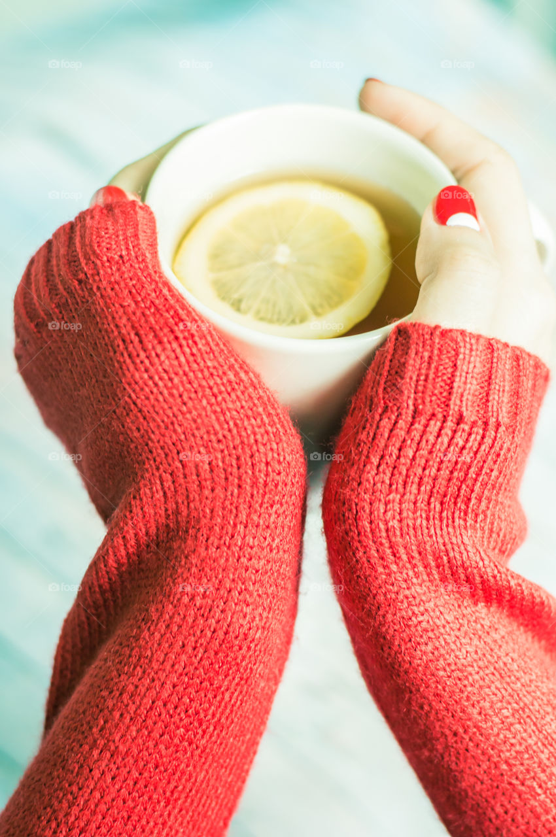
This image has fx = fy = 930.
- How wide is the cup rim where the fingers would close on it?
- About 84 mm across.
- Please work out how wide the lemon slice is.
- Around 67 mm across.
